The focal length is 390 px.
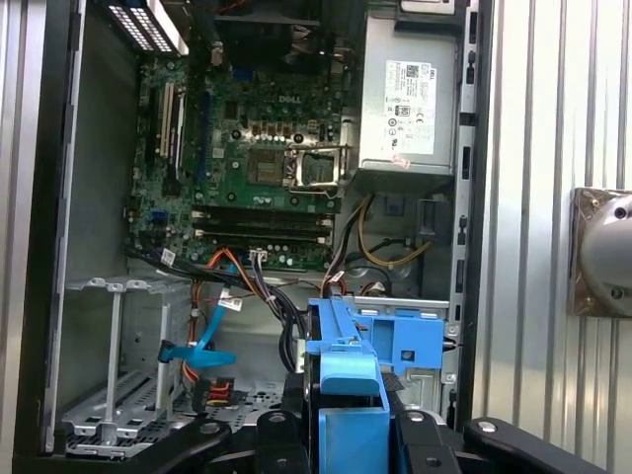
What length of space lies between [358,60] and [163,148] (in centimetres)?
24.0

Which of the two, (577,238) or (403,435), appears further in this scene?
(577,238)

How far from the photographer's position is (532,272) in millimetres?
486

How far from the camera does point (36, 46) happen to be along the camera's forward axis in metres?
0.486

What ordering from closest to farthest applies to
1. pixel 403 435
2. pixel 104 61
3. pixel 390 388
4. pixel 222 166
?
pixel 403 435, pixel 390 388, pixel 104 61, pixel 222 166

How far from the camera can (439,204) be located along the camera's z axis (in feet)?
1.071

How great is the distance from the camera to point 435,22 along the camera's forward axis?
1.048 ft

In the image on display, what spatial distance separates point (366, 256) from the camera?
430mm

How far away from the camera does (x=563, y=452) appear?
0.321ft

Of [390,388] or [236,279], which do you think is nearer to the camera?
[390,388]

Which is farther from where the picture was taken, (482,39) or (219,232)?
(219,232)

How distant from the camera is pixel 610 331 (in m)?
0.486

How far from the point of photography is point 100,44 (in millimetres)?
383

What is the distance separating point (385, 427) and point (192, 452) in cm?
5.6

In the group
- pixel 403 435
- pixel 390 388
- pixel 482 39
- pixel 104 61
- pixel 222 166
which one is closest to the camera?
pixel 403 435

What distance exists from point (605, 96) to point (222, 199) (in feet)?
1.632

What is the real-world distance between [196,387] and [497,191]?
1.347 feet

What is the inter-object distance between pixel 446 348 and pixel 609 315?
0.302 meters

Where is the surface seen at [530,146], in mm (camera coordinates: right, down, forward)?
(273, -119, 490)

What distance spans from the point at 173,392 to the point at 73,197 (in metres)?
0.203

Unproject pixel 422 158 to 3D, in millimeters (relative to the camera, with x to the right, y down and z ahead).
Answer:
(90, -69, 325)

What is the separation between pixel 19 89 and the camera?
1.591ft

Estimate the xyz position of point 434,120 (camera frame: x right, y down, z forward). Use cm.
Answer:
(10.1, -10.0, 32.6)
